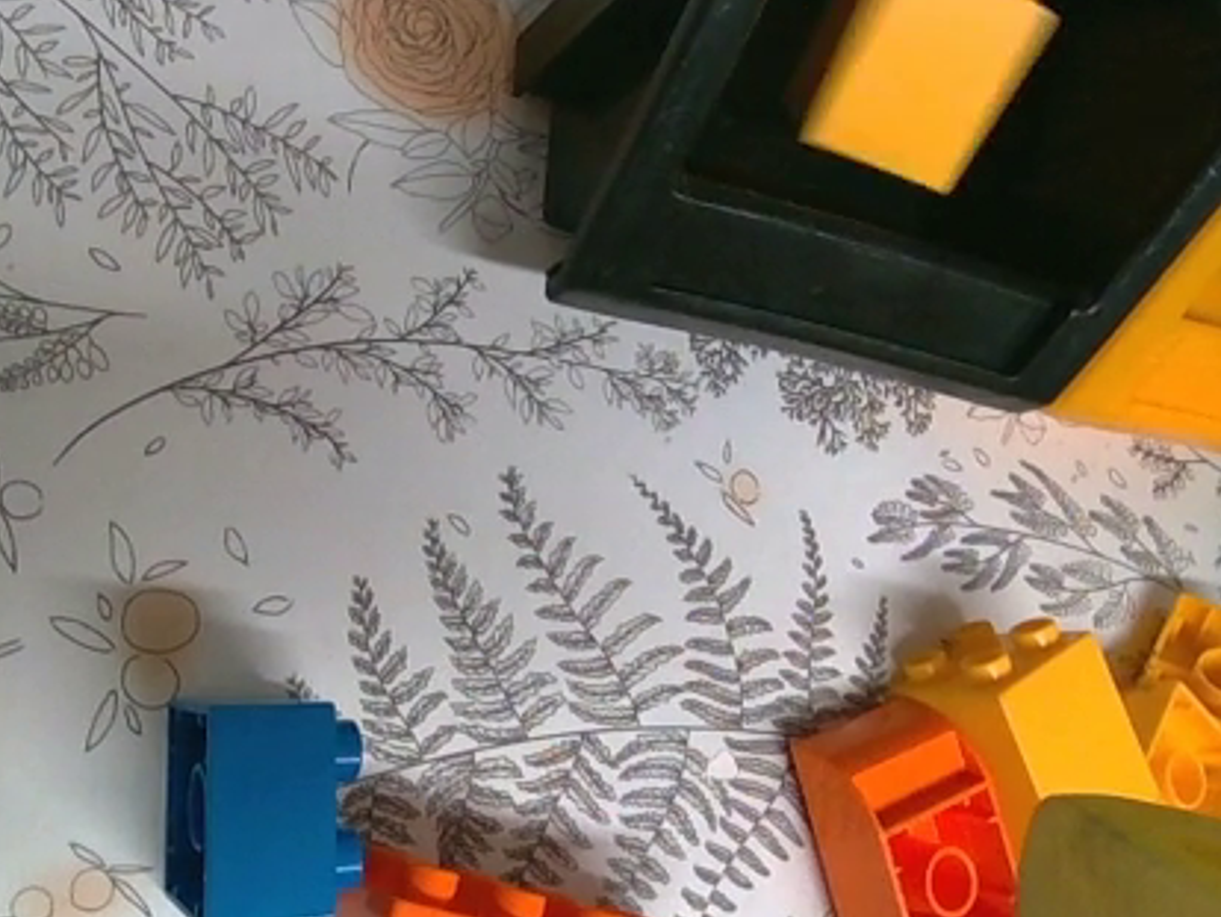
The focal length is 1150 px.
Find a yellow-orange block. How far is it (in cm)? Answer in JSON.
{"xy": [945, 33], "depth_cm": 21.5}
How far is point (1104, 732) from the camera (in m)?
0.233
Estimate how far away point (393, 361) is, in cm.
21.9
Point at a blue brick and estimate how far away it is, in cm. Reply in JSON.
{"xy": [258, 853], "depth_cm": 16.3}
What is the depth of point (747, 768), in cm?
23.5
